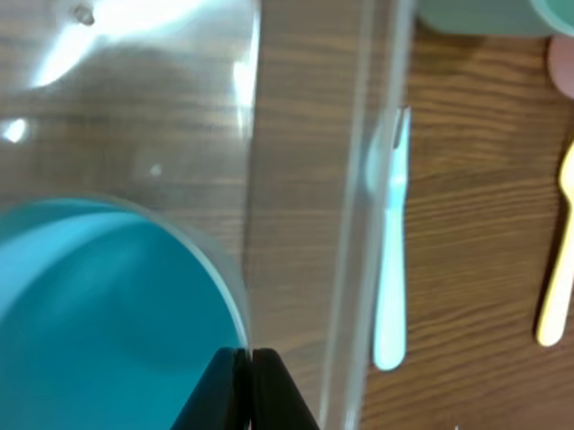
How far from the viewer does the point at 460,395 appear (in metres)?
0.343

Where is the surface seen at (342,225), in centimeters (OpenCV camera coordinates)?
(3.1, 0.6, 27.3)

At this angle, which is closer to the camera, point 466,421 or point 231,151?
point 231,151

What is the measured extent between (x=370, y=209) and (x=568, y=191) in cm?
14.6

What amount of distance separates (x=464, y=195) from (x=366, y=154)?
0.078 metres

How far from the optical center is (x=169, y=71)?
0.215m

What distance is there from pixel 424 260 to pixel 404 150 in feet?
0.239

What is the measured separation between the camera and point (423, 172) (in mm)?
287

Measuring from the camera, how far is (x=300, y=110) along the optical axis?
0.247m

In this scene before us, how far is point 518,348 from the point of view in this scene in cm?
35.6

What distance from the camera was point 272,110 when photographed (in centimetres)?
24.1

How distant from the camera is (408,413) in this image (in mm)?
327

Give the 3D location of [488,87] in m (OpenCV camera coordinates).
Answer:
(0.118, -0.076, 0.292)

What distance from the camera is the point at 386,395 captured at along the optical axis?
12.45 inches

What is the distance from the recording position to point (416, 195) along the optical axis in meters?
0.289

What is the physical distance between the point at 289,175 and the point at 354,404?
155mm

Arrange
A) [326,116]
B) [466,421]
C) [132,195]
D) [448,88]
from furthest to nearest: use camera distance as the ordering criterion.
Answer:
[466,421] → [448,88] → [326,116] → [132,195]

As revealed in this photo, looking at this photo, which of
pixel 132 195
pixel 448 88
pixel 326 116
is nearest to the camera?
pixel 132 195

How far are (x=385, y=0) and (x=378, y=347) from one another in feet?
0.648

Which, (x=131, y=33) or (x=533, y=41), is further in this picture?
(x=533, y=41)

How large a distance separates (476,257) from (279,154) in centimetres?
15.5

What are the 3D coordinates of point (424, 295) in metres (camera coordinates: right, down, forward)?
(0.086, 0.050, 0.310)

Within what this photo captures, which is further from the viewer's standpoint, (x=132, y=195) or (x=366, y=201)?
(x=366, y=201)
